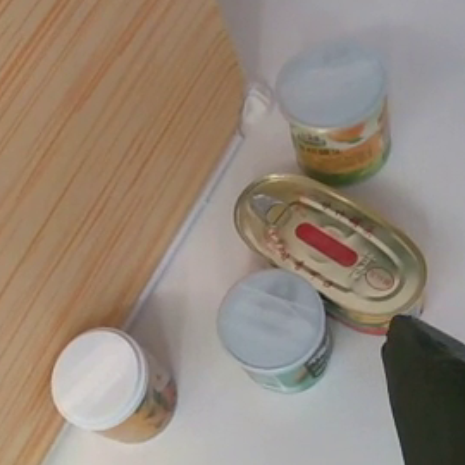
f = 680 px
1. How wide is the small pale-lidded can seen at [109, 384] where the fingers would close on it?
~8.8 centimetres.
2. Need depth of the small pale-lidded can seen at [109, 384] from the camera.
~43.0 centimetres.
